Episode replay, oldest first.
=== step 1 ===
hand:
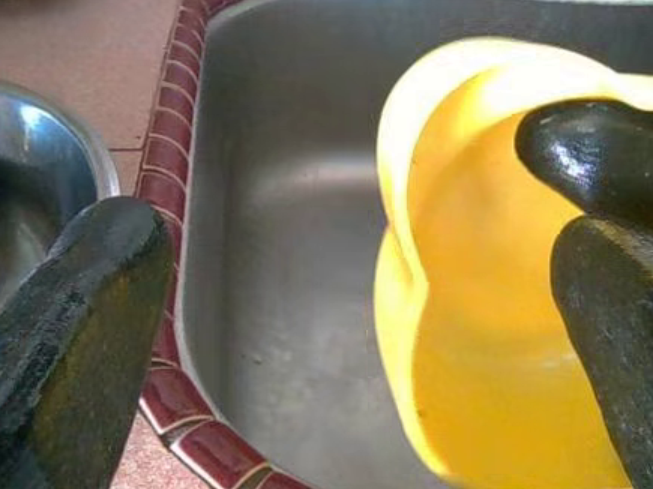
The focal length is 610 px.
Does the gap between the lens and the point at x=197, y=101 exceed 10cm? yes
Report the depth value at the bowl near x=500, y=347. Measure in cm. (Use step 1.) 14.7
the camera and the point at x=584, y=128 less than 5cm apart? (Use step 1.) no
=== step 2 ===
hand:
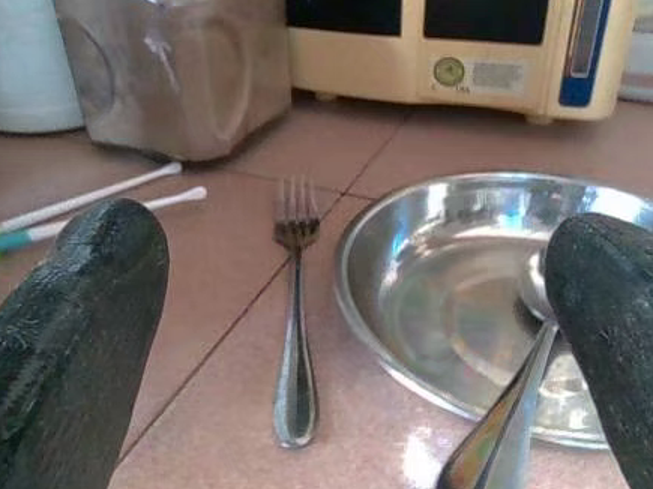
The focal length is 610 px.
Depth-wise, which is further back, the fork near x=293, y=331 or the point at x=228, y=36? point at x=228, y=36
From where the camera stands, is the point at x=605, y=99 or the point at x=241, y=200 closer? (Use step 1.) point at x=605, y=99
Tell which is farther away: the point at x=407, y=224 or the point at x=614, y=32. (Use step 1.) point at x=614, y=32
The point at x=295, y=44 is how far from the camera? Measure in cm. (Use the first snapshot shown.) 36.8
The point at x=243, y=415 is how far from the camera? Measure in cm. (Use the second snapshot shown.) 22.6
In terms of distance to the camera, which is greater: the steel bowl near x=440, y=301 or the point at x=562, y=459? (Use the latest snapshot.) steel bowl near x=440, y=301
